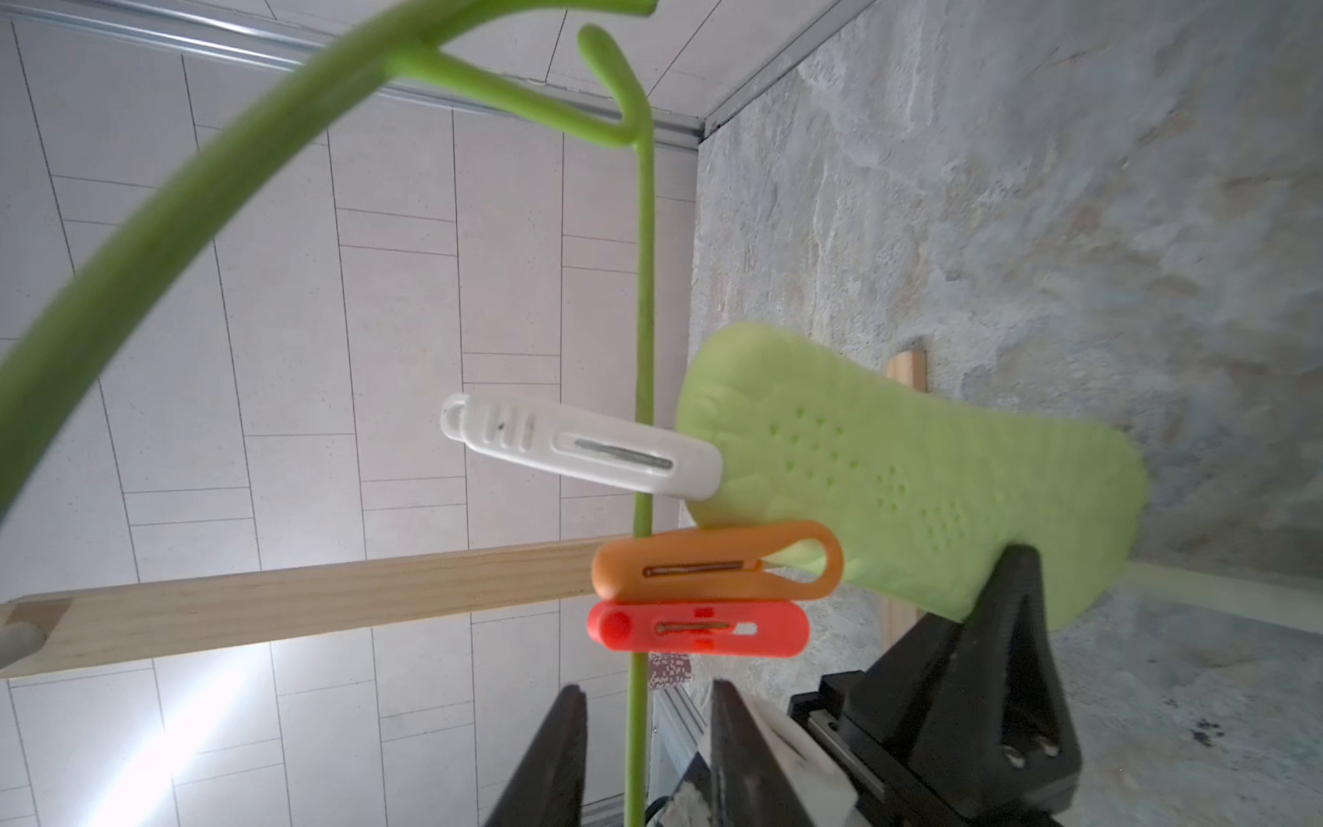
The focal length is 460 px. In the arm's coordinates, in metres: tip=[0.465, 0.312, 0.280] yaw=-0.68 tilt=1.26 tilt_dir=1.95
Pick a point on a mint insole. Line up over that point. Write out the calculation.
Mint insole: at (934, 480)
Spot straight below the gripper: (1265, 586)
Error right in the picture: about -0.016 m
Error up in the picture: about 0.040 m
Picture right, in the arm's axes = (cos(yaw), sin(yaw)) = (cos(-0.68), sin(-0.68)) = (0.778, -0.629)
Picture up, in the arm's axes = (-sin(yaw), cos(yaw)) = (0.629, 0.778)
Move = error right * picture right + error up * picture up = -0.016 * (0.778, -0.629) + 0.040 * (0.629, 0.778) = (0.013, 0.041) m
Target = tip + move = (0.465, 0.312) + (0.013, 0.041) = (0.478, 0.353) m
Distance to move = sqrt(0.013^2 + 0.041^2) = 0.043 m
Lined up already (within 0.02 m)? 0.043 >= 0.02, so no
